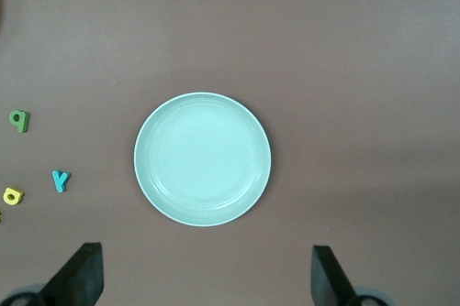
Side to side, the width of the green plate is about 19.9 cm.
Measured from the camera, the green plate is 53.4 cm away.
